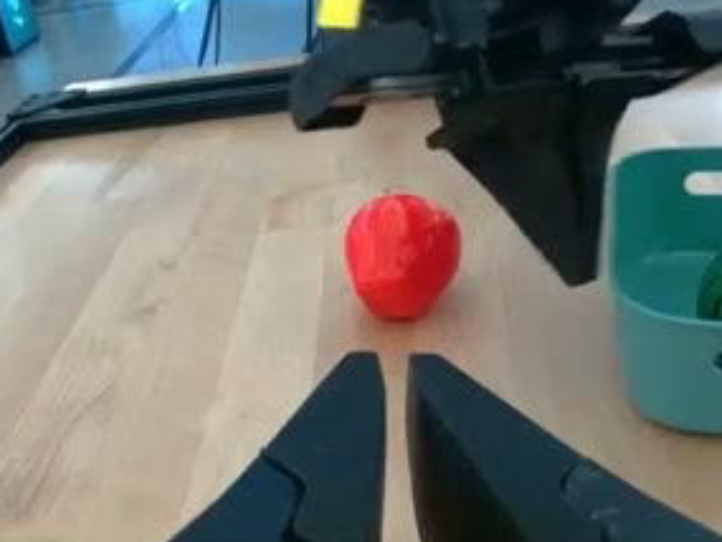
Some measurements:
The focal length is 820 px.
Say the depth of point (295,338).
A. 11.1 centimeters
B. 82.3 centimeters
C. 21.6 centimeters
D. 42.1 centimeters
D. 42.1 centimeters
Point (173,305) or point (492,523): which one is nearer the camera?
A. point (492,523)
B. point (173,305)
A. point (492,523)
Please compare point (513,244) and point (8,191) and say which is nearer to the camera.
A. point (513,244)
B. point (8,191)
A. point (513,244)
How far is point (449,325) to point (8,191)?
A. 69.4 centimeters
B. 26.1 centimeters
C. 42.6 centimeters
C. 42.6 centimeters
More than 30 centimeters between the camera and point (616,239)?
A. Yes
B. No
A. Yes
